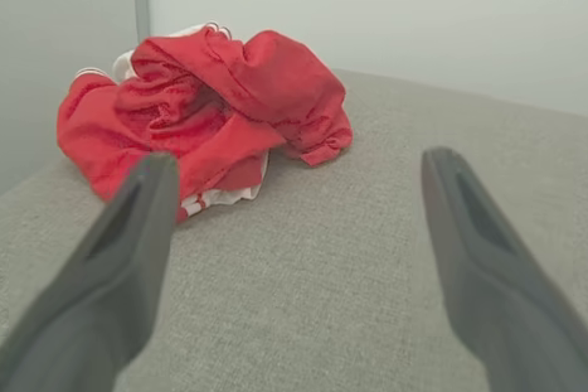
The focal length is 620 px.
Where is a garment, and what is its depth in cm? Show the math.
Pixel: (212, 111)
Edge pixels: (69, 160), (335, 76)
Size in the image = √((335 − 69)² + (160 − 76)²) = 279 px
Real size ≈ 17.8 cm
Depth = focal length × real size ÷ size in the image = 620 × 17.8 ÷ 279 = 39.6 cm
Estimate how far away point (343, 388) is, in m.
0.269
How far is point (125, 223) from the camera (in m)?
0.088
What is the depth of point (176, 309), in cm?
30.5
